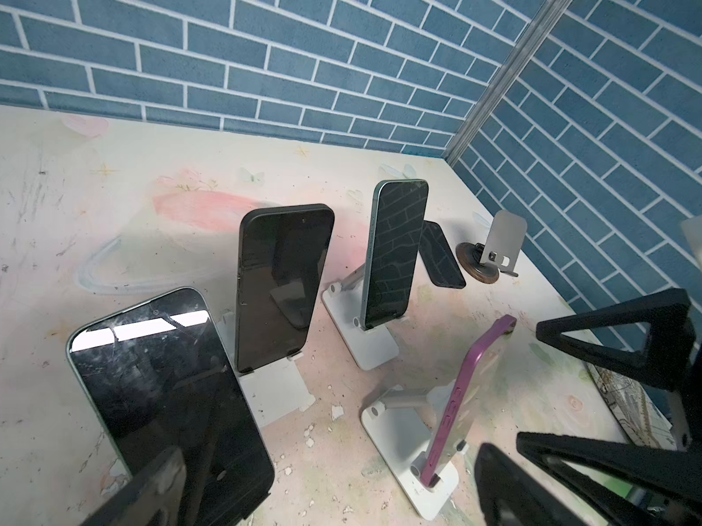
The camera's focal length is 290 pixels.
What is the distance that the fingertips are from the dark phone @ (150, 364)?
121 mm
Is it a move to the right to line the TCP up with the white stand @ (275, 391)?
no
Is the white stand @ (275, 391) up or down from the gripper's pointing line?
down
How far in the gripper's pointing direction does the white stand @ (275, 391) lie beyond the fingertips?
161 mm
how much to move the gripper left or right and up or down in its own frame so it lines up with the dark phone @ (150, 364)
left 97 mm, down 22 mm
